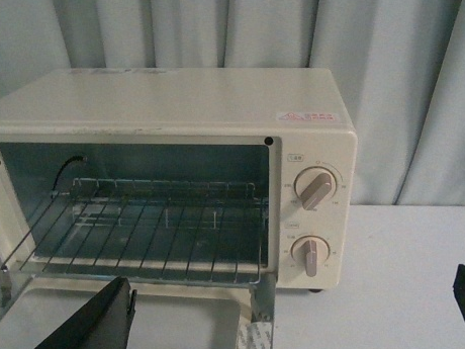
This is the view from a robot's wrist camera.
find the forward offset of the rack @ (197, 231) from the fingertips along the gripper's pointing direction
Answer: 12.4 in
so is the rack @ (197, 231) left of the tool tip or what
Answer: Yes
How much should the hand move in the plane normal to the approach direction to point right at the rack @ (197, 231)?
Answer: Left by 2.5 in / down by 8.4 in
